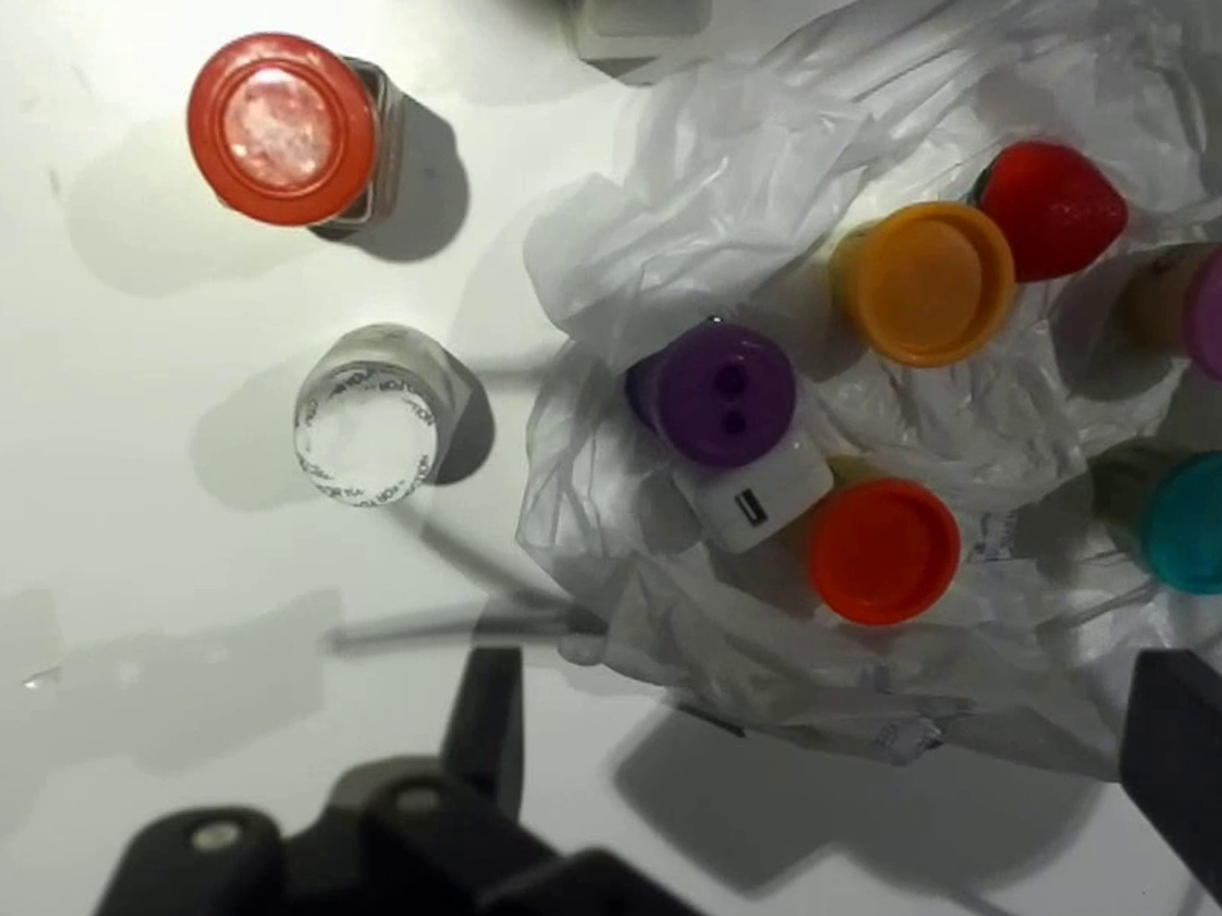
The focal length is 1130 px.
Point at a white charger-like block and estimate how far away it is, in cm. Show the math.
Location: (752, 500)
Endpoints: (697, 517), (814, 447)
Apparent size = √((814 - 697)² + (517 - 447)²) = 136 px
True size ≈ 4.5 cm
Distance from the camera = focal length × true size / apparent size = 1130 × 4.5 / 136 = 37.4 cm
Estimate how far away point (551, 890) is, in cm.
9.3
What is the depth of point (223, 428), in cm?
39.2
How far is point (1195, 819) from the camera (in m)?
0.142
